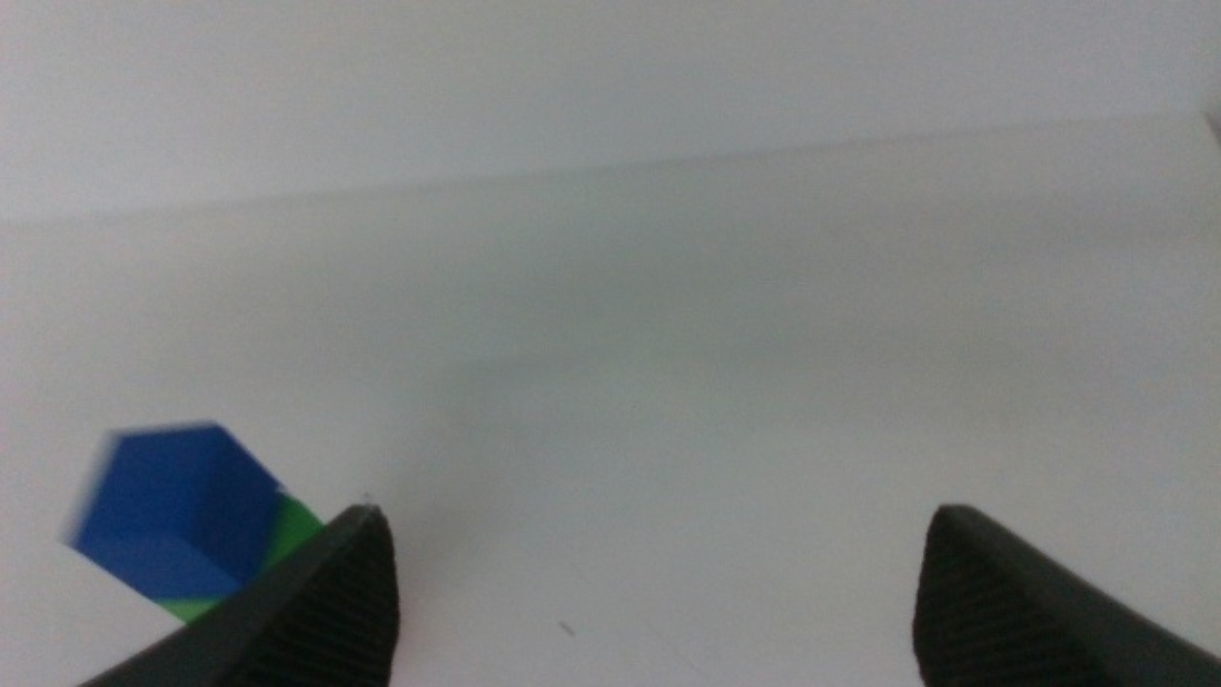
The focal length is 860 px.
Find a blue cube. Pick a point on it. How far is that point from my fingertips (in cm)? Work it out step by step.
Where the fingertips would meet: at (658, 571), depth ≈ 11.9 cm
Blue cube: at (176, 527), depth ≈ 31.9 cm
Forward = object depth − fingertip depth = 31.9 − 11.9 = 20.0 cm
Right of the fingertips ≈ -16.6 cm
Down from the fingertips ≈ 3.7 cm
Straight-line distance = √(forward² + right² + down²) = √(20.0² + (-16.6)² + 3.7²) = 26.3 cm
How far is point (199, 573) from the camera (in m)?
0.336
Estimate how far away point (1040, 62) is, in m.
0.535
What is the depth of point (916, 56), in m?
0.543
